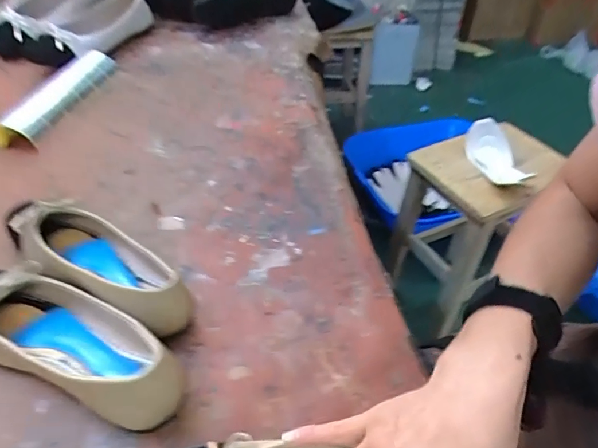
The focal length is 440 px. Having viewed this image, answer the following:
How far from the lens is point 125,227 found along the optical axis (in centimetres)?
50.3

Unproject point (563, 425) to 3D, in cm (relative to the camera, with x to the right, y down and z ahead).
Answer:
(20.7, 15.8, 33.1)

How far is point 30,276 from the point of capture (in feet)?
1.327

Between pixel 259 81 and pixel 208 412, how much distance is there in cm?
56.0

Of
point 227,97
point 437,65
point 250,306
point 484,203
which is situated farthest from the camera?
point 437,65

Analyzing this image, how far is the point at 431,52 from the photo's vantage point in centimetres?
200.0

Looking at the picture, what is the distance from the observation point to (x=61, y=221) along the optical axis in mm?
493

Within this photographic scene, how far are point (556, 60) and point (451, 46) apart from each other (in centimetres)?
60.1

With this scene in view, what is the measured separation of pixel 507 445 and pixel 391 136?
1327 millimetres

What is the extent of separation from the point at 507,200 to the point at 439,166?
0.499 feet

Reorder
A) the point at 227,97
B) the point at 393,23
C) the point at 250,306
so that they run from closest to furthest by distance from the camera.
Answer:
the point at 250,306 → the point at 227,97 → the point at 393,23

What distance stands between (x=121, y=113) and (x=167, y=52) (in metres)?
0.237

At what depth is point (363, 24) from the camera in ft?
4.493

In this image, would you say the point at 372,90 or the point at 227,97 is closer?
the point at 227,97

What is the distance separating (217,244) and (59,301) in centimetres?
16.2

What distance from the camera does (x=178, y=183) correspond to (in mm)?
567

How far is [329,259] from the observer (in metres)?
0.483

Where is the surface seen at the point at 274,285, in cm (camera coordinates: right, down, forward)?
(-2.5, 6.4, 45.6)

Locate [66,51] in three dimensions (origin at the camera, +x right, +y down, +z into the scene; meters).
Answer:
(-0.407, -0.303, 0.782)

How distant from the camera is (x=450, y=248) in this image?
4.006 ft

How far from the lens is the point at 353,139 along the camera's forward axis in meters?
1.465

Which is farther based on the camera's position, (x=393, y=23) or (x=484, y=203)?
(x=393, y=23)

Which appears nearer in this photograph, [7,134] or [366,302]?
[366,302]
